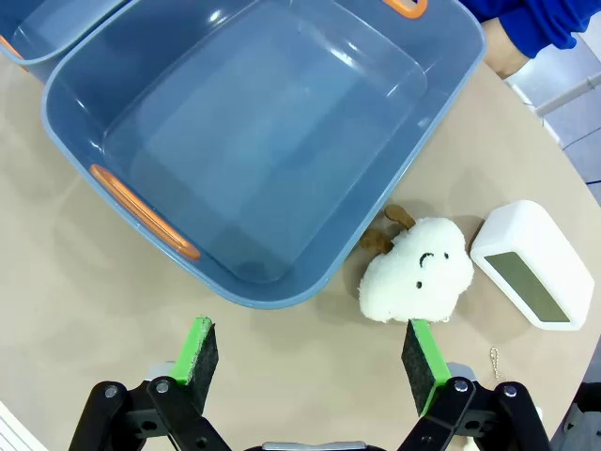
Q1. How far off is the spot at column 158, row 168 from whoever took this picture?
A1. 239 mm

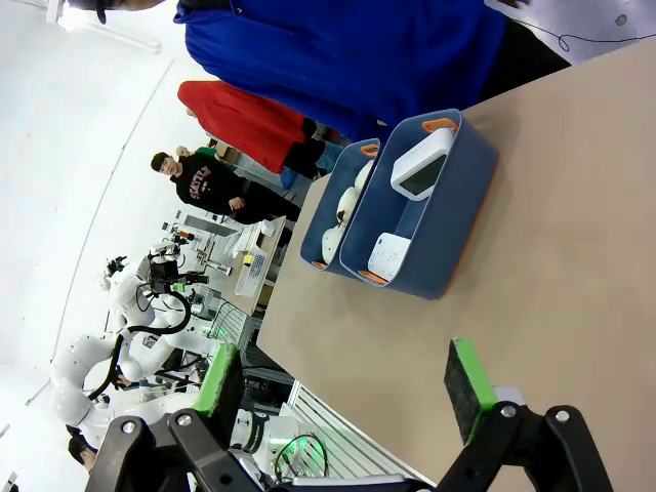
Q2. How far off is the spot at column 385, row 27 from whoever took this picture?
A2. 588 mm

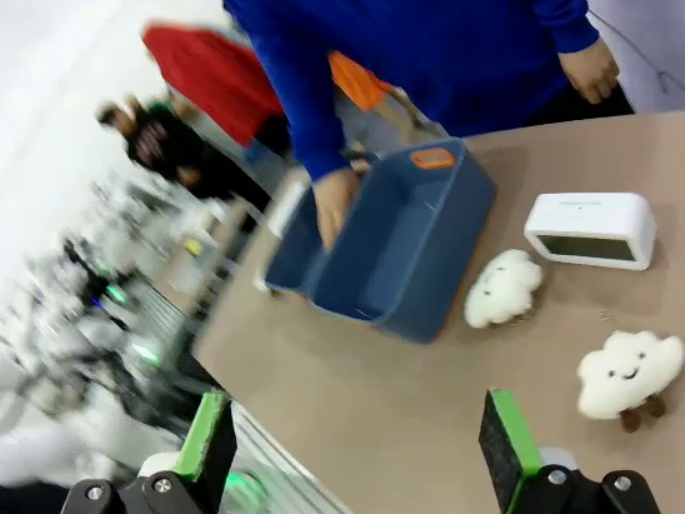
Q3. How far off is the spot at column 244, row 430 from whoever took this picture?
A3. 1068 mm

